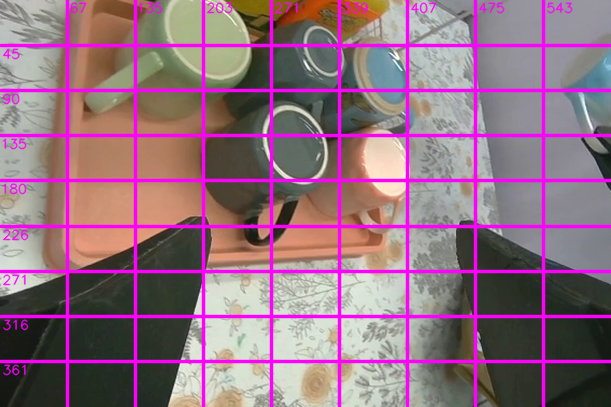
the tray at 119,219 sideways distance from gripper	17.1 centimeters left
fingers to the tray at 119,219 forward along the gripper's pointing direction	10.6 centimeters
